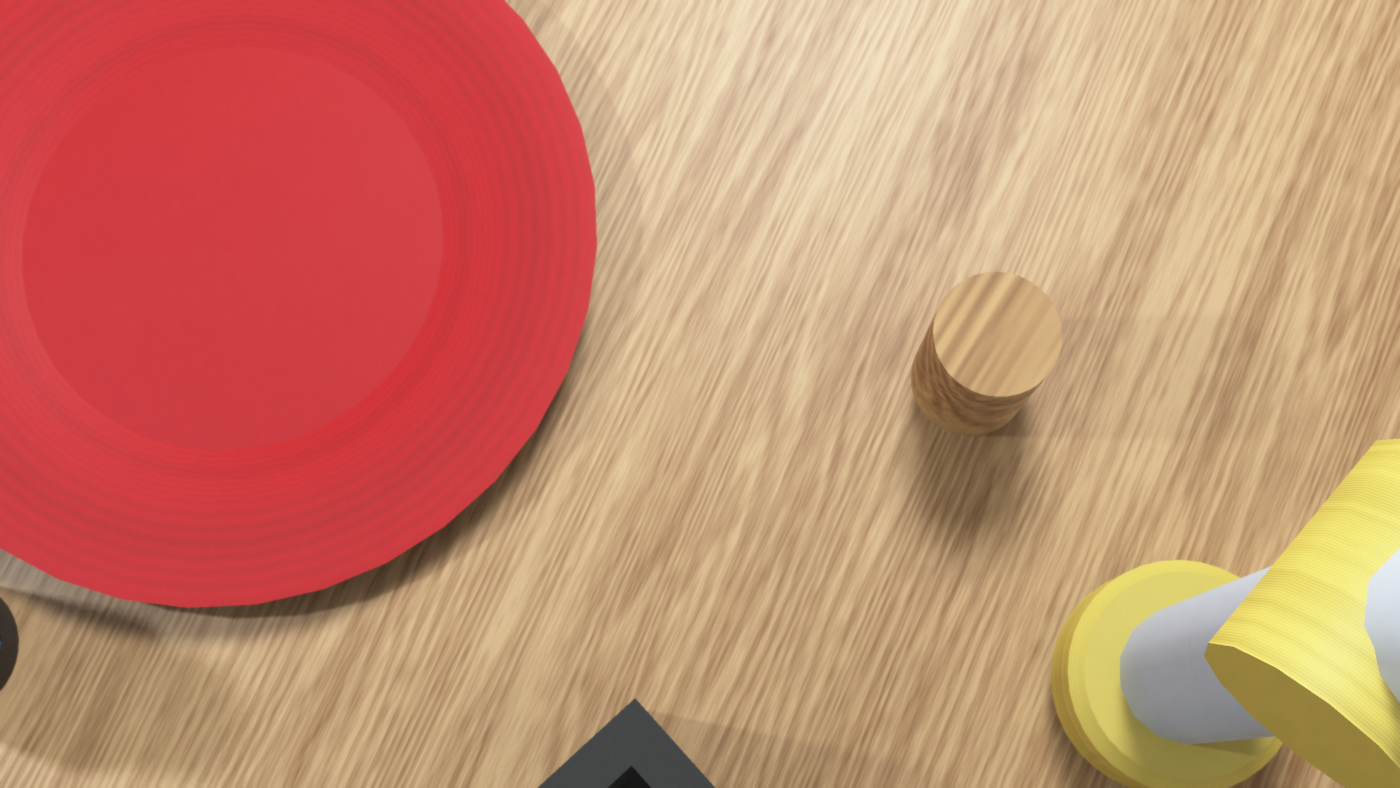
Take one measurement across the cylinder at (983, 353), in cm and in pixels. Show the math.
True size ≈ 3.6 cm
Opposite edges: (929, 326), (1041, 382)
Size in pixels = √((1041 - 929)² + (382 - 326)²) = 125 px
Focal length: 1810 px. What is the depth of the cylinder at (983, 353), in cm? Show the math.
Distance = focal length × true size / size in pixels = 1810 × 3.6 / 125 = 52.1 cm
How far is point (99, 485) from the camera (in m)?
0.568
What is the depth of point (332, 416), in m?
0.579
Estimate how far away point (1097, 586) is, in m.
0.571
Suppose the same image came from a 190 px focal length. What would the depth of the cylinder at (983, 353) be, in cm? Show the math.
Distance = focal length × true size / size in pixels = 190 × 3.6 / 125 = 5.5 cm
